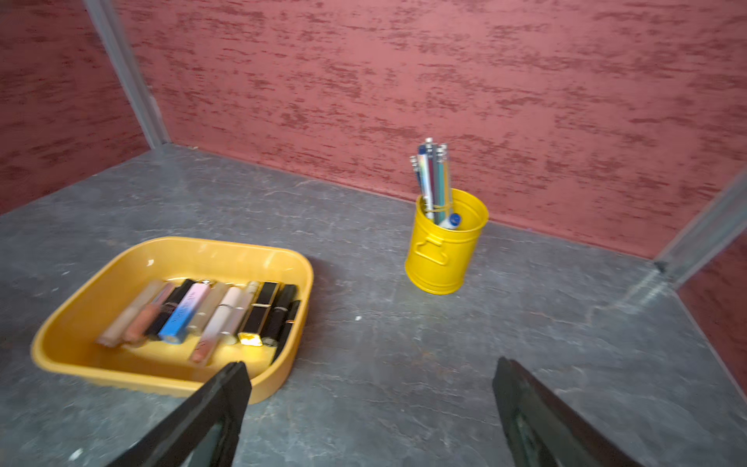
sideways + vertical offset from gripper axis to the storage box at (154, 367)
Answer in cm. 24.0 cm left, 17.1 cm down.
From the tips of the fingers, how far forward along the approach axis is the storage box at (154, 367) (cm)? 13.2 cm.
